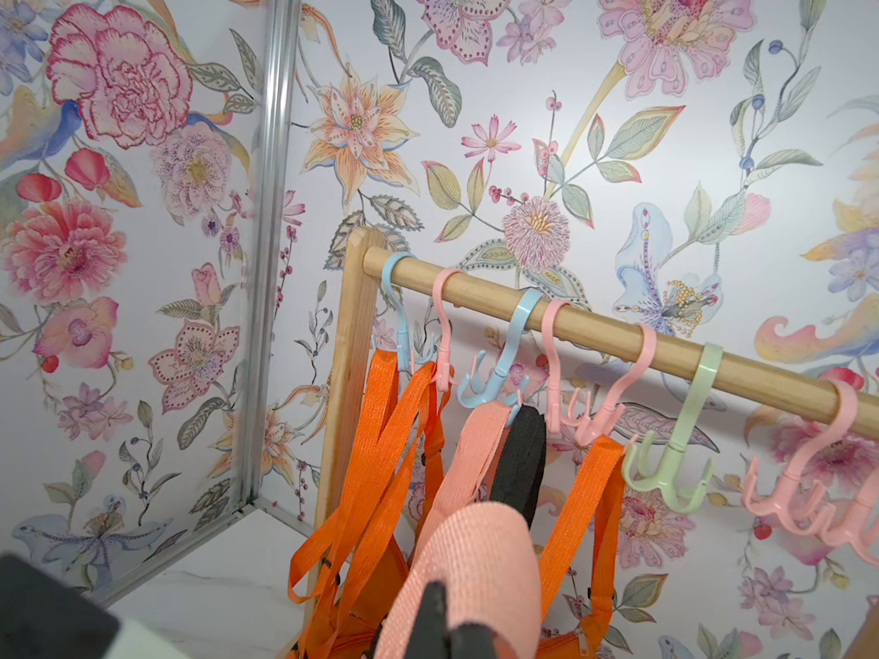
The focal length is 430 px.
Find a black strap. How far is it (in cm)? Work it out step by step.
Pixel: (522, 455)
Opposite edges: (499, 458), (543, 470)
Span in the image = sqrt((543 - 499)^2 + (470 - 458)^2) = 46 px
Actual span ≈ 4.4 cm
Depth = focal length * actual span / span in the image = 430 * 4.4 / 46 = 41.1 cm
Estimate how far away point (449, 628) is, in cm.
7.8
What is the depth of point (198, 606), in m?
0.669
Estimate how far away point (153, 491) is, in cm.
73.4
